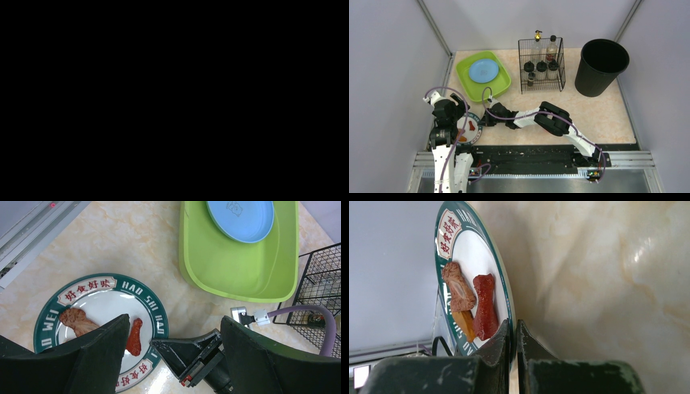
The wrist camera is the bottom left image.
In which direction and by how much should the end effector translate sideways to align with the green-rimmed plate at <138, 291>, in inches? 2.4 to the left
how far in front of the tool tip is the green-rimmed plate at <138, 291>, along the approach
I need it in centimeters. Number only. 12.2
